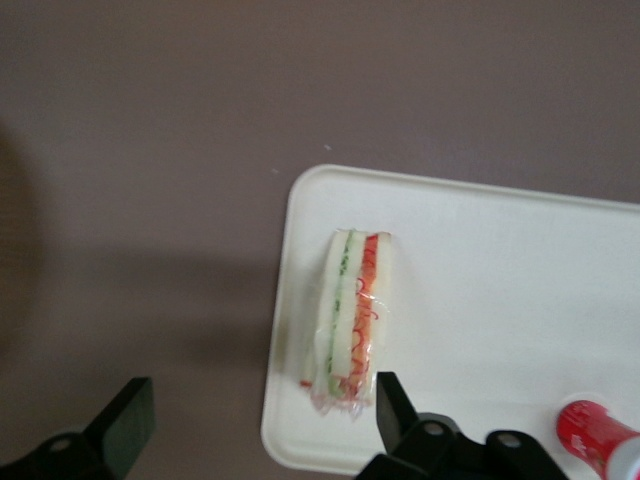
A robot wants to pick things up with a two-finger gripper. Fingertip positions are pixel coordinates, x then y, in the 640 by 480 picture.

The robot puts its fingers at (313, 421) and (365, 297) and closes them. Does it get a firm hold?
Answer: No

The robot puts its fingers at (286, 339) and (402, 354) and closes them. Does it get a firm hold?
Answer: Yes

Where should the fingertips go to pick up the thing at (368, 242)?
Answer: [[291, 325], [402, 343]]

